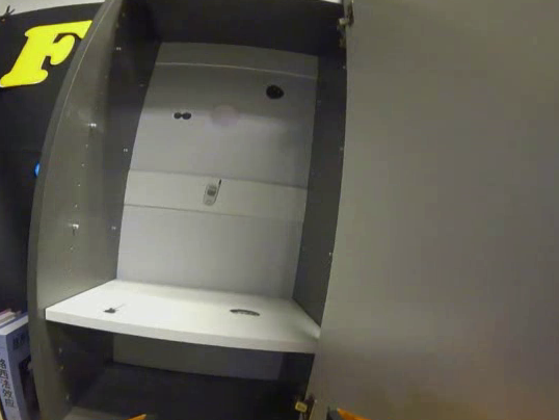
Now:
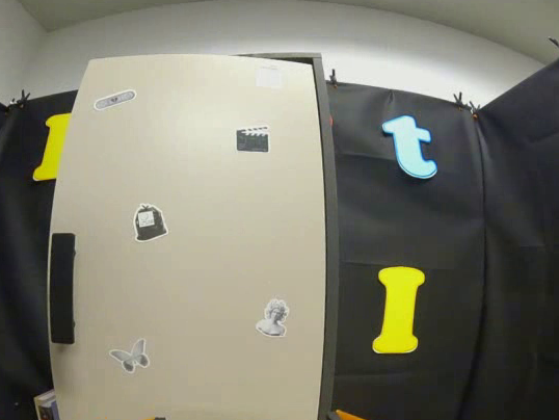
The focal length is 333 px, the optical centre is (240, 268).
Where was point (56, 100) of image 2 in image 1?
[41, 14]
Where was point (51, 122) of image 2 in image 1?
[31, 32]
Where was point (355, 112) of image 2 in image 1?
hidden
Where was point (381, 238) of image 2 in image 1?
hidden
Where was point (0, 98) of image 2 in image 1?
out of view
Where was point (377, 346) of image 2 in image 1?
hidden
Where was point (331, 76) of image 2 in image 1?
hidden
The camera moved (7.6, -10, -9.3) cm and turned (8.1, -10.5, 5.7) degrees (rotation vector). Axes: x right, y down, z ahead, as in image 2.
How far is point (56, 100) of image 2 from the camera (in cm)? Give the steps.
In image 1: (41, 14)
Lens distortion: too large to triangulate
Depth by eye: about 102.9 cm
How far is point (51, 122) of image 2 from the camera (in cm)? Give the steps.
In image 1: (31, 32)
Lens distortion: too large to triangulate
Depth by eye: about 101.5 cm
